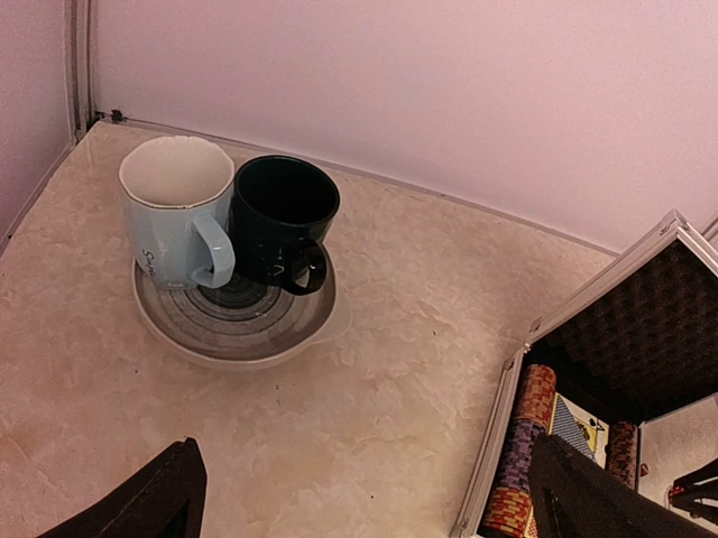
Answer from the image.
(1) quick check: the spot at pixel (146, 110) or the spot at pixel (81, 460) closer to cam? Answer in a sentence.
Solution: The nearer to the camera, of the spot at pixel (146, 110) and the spot at pixel (81, 460), is the spot at pixel (81, 460).
(2) ok so the spot at pixel (229, 188) and the spot at pixel (663, 37), which one is further away from the camera in this shot
Answer in a sentence.
Solution: Looking at the spot at pixel (229, 188) and the spot at pixel (663, 37), the one further back is the spot at pixel (663, 37).
(3) Tell me how far into the scene the spot at pixel (318, 127) sits, measured from the camera. In mm, please. Roughly is fine. Answer in a sentence.
Solution: The scene depth at the spot at pixel (318, 127) is 493 mm.
(4) Need depth of the spot at pixel (444, 476) from the camera. In mm, please. Roughly is fine. Answer in a sentence.
Solution: From where the picture was taken, the spot at pixel (444, 476) is about 303 mm away.
(5) How far away does the spot at pixel (541, 86) sit from the point where this was shot? In mm, please. Roughly is fine. Answer in a sentence.
Solution: The spot at pixel (541, 86) lies at roughly 435 mm from the camera.
